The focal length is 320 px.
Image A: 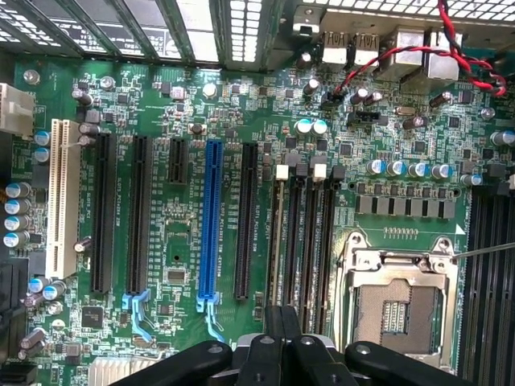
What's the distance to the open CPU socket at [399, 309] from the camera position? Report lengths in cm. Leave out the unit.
19.6
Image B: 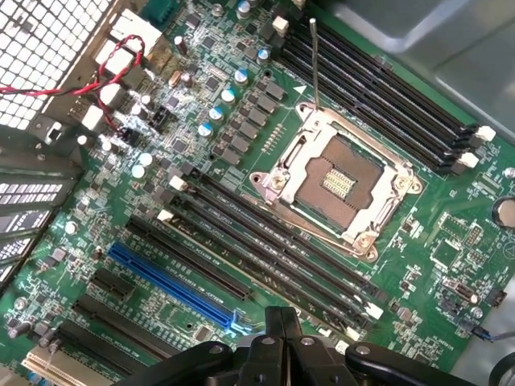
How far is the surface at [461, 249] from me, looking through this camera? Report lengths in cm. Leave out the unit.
22.1
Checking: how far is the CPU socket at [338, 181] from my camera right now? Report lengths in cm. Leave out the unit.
21.5
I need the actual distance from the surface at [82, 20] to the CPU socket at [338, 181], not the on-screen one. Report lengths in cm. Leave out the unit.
17.2
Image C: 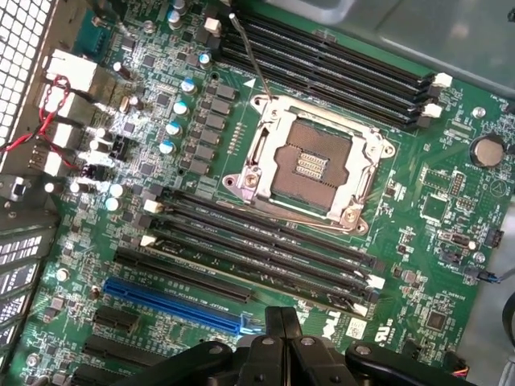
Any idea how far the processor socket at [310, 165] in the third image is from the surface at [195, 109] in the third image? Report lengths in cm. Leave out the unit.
8.4
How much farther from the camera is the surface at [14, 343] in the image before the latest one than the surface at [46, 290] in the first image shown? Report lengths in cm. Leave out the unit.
2.9
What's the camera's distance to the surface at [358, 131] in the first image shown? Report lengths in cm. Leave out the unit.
19.2
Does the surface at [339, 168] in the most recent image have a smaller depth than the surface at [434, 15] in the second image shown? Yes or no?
No.
